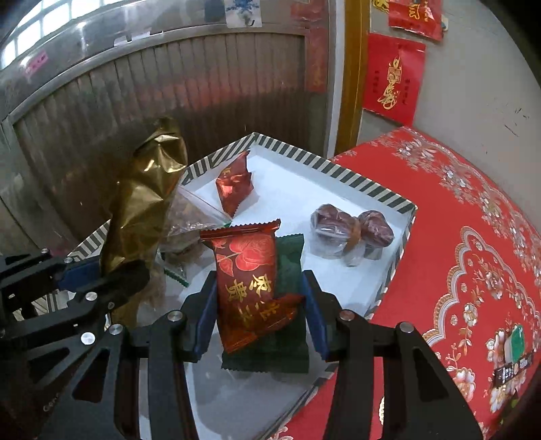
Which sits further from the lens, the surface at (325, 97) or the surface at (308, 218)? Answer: The surface at (325, 97)
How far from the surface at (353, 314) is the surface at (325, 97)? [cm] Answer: About 59.6 centimeters
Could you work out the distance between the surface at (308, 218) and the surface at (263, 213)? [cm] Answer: About 4.5 centimeters
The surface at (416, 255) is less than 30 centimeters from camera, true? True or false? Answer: True
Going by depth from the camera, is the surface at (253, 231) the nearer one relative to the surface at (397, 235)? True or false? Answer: True
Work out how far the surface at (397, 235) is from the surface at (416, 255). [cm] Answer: About 3.2 centimeters
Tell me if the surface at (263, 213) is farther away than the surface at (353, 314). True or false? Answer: True
